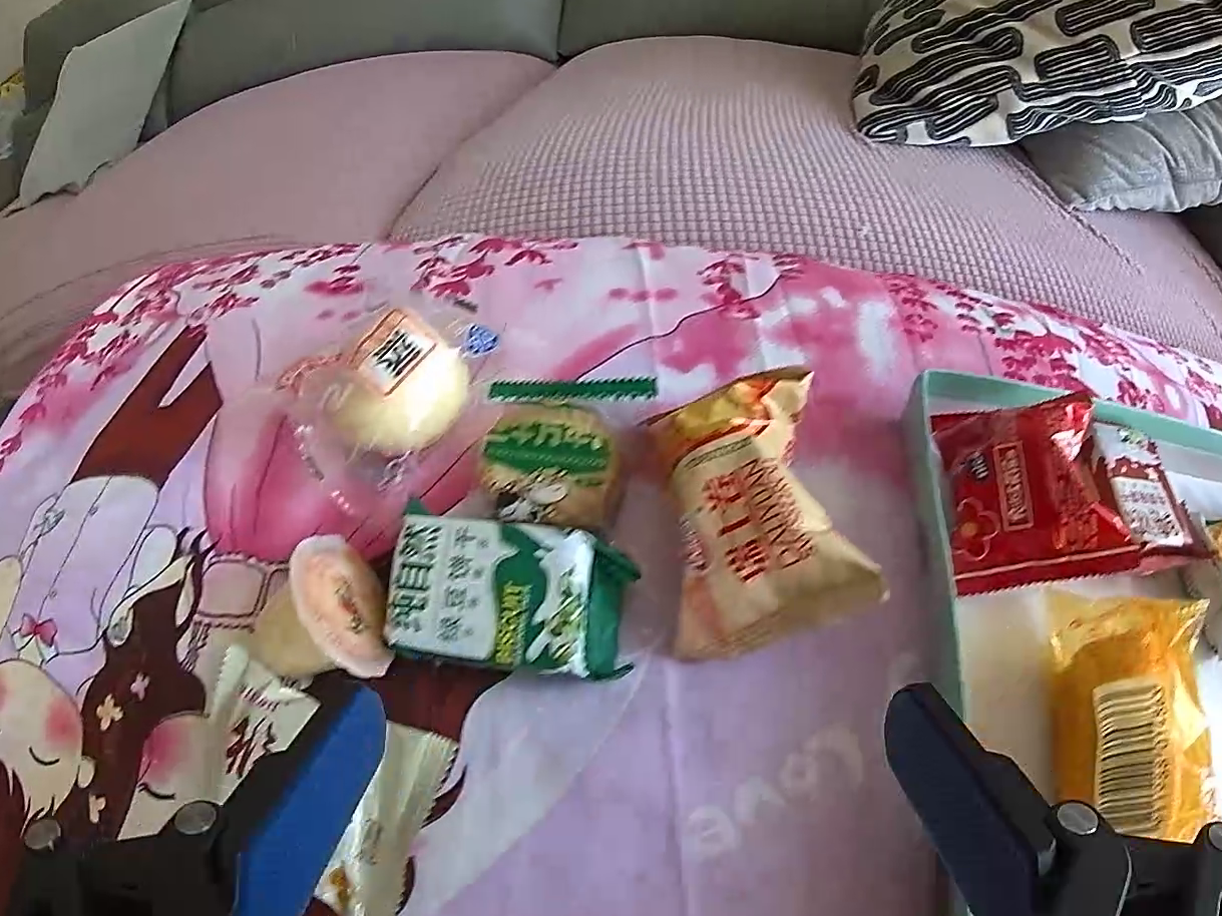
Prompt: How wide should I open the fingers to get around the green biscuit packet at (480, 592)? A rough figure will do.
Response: ~4 cm.

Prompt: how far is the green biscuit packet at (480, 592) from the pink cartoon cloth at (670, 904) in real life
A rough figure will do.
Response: ~10 cm.

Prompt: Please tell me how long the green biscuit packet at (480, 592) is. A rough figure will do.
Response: ~7 cm.

